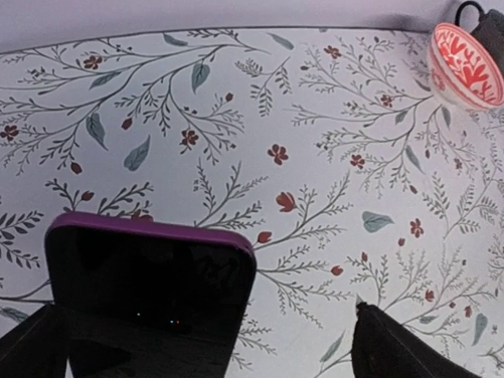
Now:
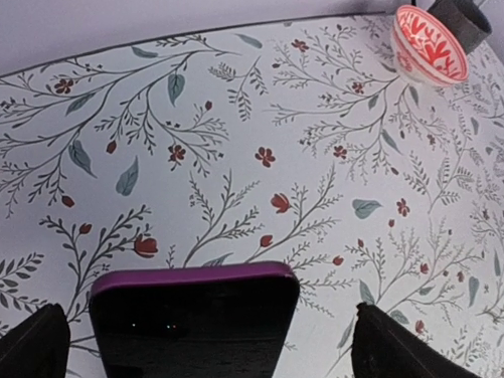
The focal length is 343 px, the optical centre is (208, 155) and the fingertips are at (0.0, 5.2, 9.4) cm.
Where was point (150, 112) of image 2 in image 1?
[170, 96]
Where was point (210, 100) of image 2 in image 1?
[232, 92]
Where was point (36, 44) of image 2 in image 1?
[72, 23]
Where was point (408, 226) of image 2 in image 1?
[419, 249]
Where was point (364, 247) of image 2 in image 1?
[368, 262]
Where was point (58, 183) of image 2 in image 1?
[71, 150]
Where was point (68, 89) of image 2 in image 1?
[96, 66]
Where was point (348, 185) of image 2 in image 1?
[361, 196]
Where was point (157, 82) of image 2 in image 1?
[182, 69]
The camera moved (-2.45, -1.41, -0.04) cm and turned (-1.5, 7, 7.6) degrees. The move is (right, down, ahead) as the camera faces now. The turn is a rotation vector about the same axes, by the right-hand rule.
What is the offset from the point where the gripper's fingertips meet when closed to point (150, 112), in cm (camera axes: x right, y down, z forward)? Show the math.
In image 1: (170, 96)
Lens distortion: small
Corrected for the turn = (170, 96) rotated by (1.5, -7, -7.6) degrees = (118, 94)
Disparity in x = 118 - 150 = -32 px
Pixels from centre = 118 - 208 = -90 px
Depth = (focal length * move right - pixels from centre * move ahead) / disparity = (343 * (-2.45) - (-90) * (-0.04)) / (-32) = (-840.35 - 3.6) / (-32) = -843.95 / (-32) = 26.4 cm
Right of the camera = (x - centre x) * depth / focal length = (150 - 208) * 26.4 / 343 = -4.5 cm
Down from the camera = (y - centre y) * depth / focal length = (112 - 155) * 26.4 / 343 = -3.3 cm
Offset = (right, down, depth) - fingertips = (-4.5, -3.3, 26.4) - (0.0, 5.2, 9.4) = (-4.5, -8.5, 17.0) cm
If I closed now, would that point be between the fingertips? no
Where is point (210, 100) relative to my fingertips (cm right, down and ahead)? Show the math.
In image 1: (232, 92)
Lens distortion: small
Corrected for the turn = (232, 92) rotated by (1.5, -7, -7.6) degrees = (181, 83)
Disparity in x = 181 - 210 = -29 px
Pixels from centre = 181 - 208 = -27 px
Depth = (focal length * move right - pixels from centre * move ahead) / disparity = (343 * (-2.45) - (-27) * (-0.04)) / (-29) = (-840.35 - 1.08) / (-29) = -841.43 / (-29) = 29.0 cm
Right of the camera = (x - centre x) * depth / focal length = (210 - 208) * 29.0 / 343 = 0.2 cm
Down from the camera = (y - centre y) * depth / focal length = (100 - 155) * 29.0 / 343 = -4.7 cm
Offset = (right, down, depth) - fingertips = (0.2, -4.7, 29.0) - (0.0, 5.2, 9.4) = (0.2, -9.9, 19.6) cm
If I closed now, would that point be between the fingertips? no
